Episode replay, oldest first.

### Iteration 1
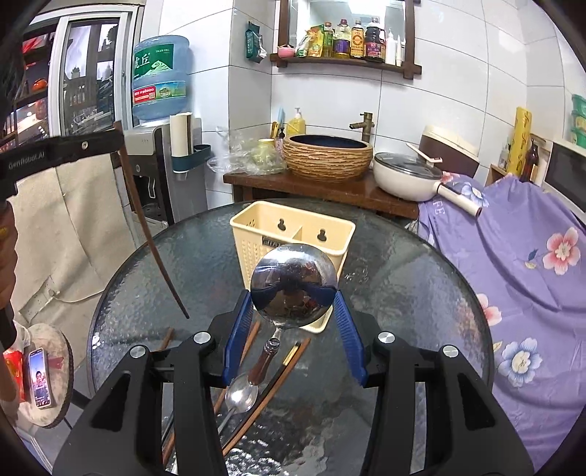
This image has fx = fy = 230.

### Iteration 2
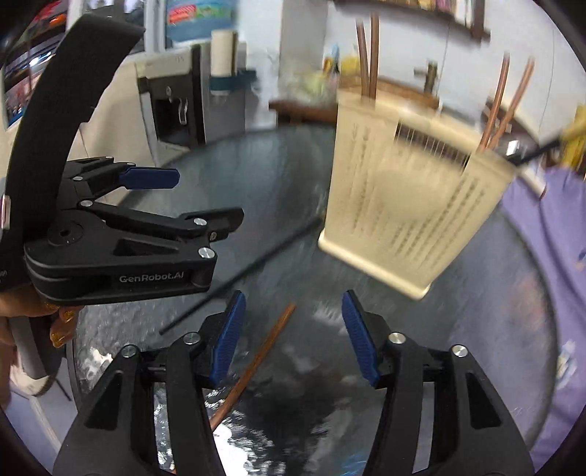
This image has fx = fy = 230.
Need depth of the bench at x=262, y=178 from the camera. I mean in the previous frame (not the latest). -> 88.2 cm
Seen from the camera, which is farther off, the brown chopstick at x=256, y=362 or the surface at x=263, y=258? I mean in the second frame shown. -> the surface at x=263, y=258
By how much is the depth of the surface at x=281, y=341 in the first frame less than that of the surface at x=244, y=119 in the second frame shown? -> 60.9 cm
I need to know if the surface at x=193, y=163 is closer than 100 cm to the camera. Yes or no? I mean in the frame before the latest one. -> yes
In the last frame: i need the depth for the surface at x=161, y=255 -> 8.0 cm
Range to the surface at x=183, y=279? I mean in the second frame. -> 9.0 cm
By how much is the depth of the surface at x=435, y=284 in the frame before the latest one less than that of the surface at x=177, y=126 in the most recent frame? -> 35.6 cm
